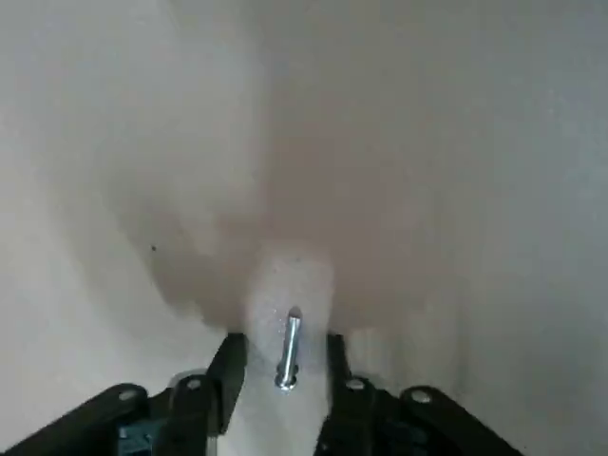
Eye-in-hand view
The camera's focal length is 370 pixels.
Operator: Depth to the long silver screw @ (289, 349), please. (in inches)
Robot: Approximately 6.1in.
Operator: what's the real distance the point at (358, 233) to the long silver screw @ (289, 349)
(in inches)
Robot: roughly 2.3in
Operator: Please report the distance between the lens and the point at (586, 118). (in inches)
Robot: Close to 5.1in.
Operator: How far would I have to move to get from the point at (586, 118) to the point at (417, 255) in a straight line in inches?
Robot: 3.0in
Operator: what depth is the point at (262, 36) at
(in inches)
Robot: Estimated at 4.9in.
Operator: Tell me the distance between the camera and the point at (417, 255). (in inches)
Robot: 5.8in from the camera.
